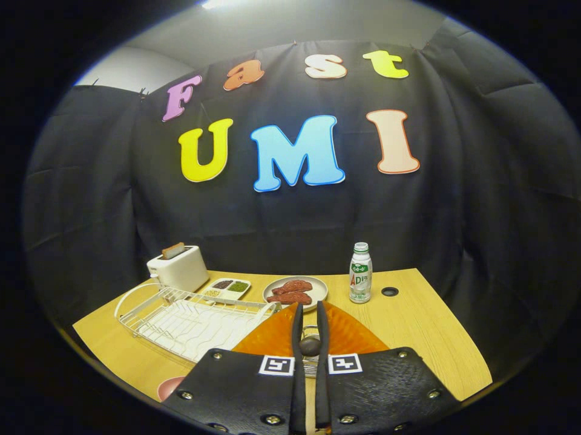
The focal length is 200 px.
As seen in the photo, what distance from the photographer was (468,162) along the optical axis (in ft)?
1.655

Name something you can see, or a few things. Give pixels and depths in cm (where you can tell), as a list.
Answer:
- dark rounded spoon handle (310, 345)
- ribbed orange plate (354, 335): 8.4 cm
- wooden counter (426, 338): 26.8 cm
- empty white wire dish rack (190, 320)

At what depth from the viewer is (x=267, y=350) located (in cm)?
7.6

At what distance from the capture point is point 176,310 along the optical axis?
477mm

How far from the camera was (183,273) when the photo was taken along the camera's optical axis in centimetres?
58.1

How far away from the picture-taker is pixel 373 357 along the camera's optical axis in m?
0.057

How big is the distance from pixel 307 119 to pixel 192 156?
1.755 feet

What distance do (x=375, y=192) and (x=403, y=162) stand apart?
0.562 ft

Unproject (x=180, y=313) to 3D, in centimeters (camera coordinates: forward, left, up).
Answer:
(45.9, 34.3, -32.2)

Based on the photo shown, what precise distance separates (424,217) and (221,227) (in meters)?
0.808

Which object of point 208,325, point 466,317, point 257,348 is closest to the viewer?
point 257,348

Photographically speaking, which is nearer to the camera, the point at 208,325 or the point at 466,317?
the point at 208,325

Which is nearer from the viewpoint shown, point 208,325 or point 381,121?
point 208,325

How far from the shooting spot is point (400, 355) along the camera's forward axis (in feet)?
0.177

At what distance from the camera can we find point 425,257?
634mm

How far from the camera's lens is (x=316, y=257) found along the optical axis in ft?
2.378

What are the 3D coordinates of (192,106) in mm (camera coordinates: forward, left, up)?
(775, 528, 658)

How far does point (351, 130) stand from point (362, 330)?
723mm
